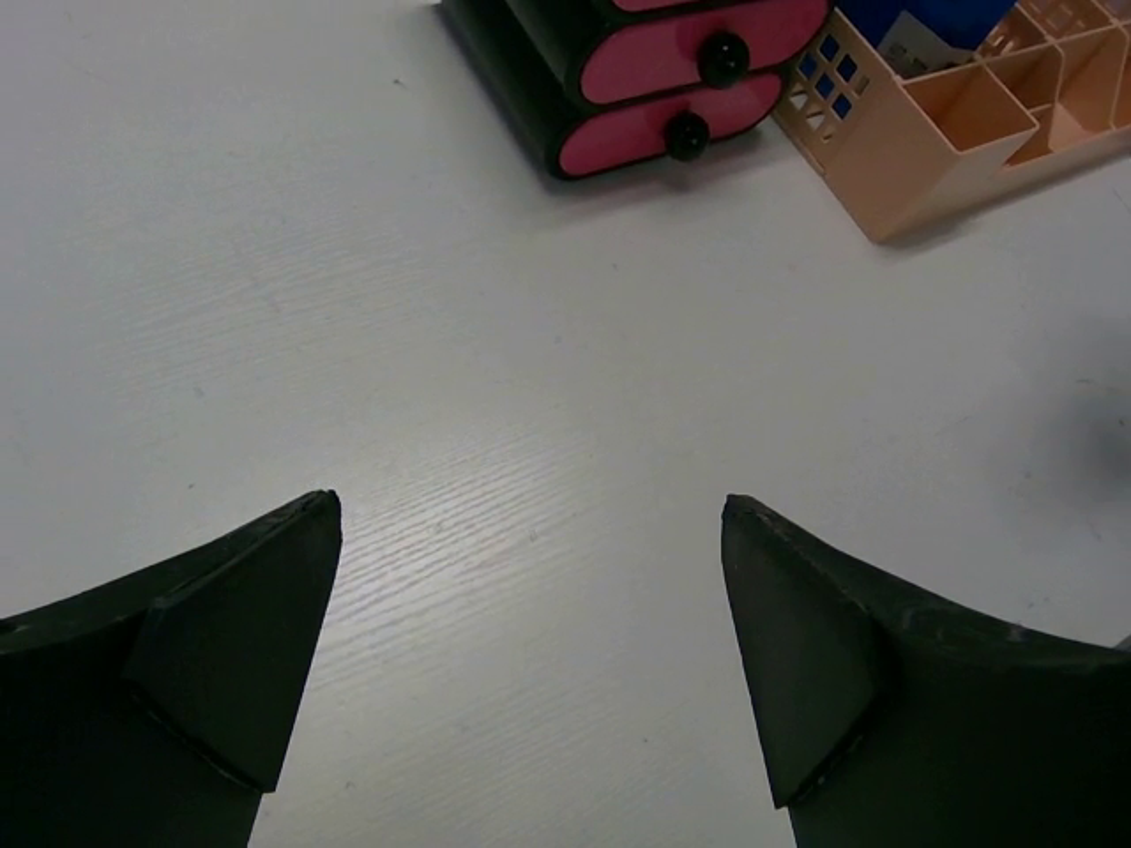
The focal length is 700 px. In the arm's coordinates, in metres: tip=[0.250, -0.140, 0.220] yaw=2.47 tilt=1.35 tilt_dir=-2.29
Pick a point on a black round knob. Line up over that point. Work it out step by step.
Black round knob: pixel (725, 53)
Where the gripper would land: (450, 652)
Gap right in the image ≈ 0.125 m
Gap up in the image ≈ 0.318 m
Image right, in the arm's axes = (cos(yaw), sin(yaw)) = (cos(2.47), sin(2.47)) = (-0.783, 0.622)
Image up, in the arm's axes = (-sin(yaw), cos(yaw)) = (-0.622, -0.783)
Move = gap right × image right + gap up × image up = 0.125 × (-0.783, 0.622) + 0.318 × (-0.622, -0.783) = (-0.296, -0.171) m
New position = tip + move = (0.250, -0.140) + (-0.296, -0.171) = (-0.046, -0.311) m
Distance to move = √((-0.296)² + (-0.171)²) = 0.342 m
Lined up to begin with (within 0.02 m)? 0.342 ≥ 0.02, so no
